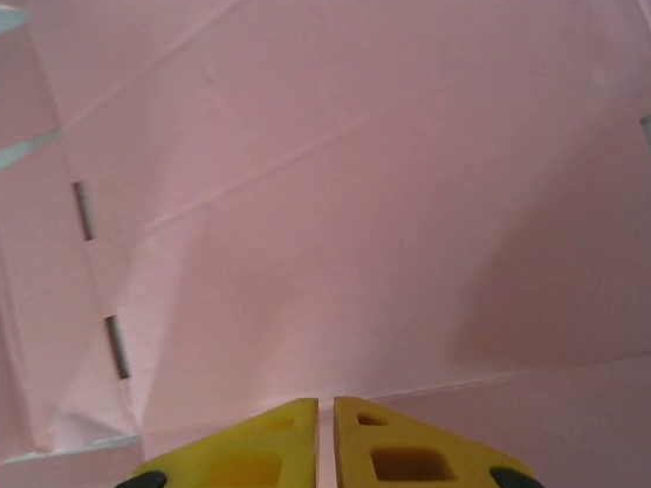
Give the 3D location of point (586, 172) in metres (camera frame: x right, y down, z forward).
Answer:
(0.045, -0.012, 0.080)

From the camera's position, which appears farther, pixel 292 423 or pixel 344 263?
pixel 344 263

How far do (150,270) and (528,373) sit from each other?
0.338ft

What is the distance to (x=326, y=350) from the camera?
107 millimetres

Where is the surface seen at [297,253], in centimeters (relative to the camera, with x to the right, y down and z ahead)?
(-0.7, 0.2, 11.0)

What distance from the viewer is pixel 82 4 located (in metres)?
0.14

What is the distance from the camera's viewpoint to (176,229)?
0.13 meters

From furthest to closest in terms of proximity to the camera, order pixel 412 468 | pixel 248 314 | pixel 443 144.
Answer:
pixel 248 314
pixel 443 144
pixel 412 468

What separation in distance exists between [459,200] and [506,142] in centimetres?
1.4

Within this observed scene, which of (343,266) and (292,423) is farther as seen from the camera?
(343,266)

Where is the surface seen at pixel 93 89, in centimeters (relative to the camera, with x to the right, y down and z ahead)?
(-7.3, -4.8, 14.2)

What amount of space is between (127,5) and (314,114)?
73mm

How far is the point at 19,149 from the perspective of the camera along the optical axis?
6.43 inches

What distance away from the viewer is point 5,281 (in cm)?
17.4

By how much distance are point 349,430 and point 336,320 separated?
34mm

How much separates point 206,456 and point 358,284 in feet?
0.16

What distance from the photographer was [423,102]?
0.09 m

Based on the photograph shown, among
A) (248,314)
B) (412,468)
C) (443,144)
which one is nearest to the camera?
(412,468)

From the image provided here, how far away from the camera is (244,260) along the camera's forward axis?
117mm

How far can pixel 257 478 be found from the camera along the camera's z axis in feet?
0.24

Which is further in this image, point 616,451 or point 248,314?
point 248,314

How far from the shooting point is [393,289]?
0.323ft

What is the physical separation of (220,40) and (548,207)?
0.09 meters
